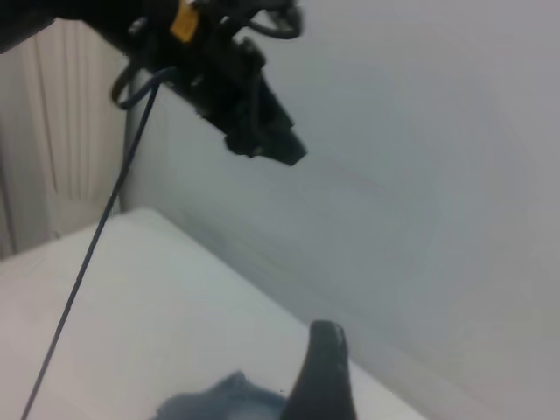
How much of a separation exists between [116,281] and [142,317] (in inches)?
4.08

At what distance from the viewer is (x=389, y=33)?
76.9cm

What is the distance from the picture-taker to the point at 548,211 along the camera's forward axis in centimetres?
71.7

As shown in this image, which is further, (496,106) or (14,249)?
(14,249)

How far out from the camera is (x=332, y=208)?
966mm

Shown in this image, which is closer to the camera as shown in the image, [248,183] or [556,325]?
[556,325]

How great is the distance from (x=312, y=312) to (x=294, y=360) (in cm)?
17.4

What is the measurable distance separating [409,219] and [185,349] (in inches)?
17.29

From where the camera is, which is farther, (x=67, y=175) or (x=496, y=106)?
(x=67, y=175)

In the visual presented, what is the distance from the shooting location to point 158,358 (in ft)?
2.952

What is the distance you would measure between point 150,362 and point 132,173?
0.616m

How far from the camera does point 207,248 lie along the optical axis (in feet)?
4.163

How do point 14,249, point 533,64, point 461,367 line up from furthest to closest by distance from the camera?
point 14,249
point 461,367
point 533,64

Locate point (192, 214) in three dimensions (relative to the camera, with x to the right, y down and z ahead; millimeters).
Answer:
(-196, -1, 1264)

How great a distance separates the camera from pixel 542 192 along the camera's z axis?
2.339 feet

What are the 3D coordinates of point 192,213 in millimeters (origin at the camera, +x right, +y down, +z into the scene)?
(-198, -3, 1262)

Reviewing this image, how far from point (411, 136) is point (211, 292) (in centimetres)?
48.5

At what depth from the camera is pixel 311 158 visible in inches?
37.58

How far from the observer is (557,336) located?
0.772m

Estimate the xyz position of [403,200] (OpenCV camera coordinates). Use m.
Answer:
(0.207, -0.023, 0.858)

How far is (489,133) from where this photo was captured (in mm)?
729

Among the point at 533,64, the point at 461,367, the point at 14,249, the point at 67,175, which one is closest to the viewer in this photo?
the point at 533,64

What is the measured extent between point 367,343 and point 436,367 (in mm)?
139
